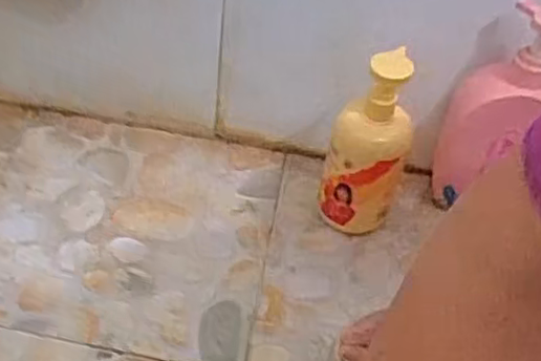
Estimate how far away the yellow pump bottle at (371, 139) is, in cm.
67.0
